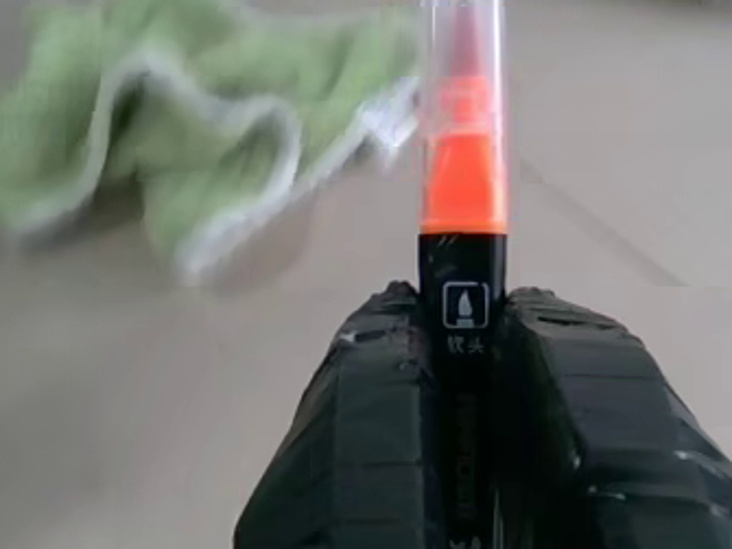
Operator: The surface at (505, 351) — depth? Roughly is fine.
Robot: 0.09 metres
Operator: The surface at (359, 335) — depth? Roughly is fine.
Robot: 0.08 metres
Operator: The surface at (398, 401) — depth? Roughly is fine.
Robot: 0.07 metres
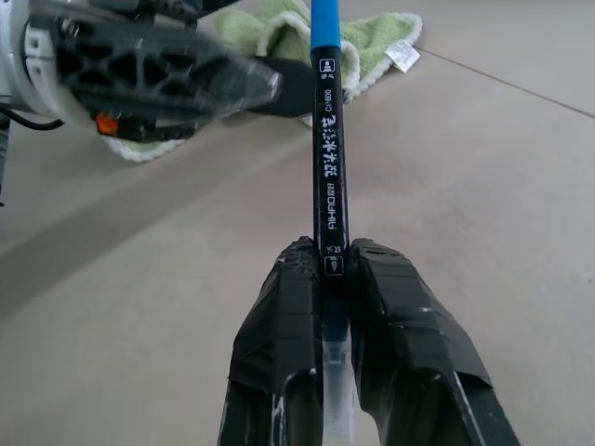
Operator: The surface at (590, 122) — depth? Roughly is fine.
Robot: 0.21 metres
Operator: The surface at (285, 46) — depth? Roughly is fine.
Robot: 0.27 metres
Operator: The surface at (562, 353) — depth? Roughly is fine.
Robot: 0.14 metres
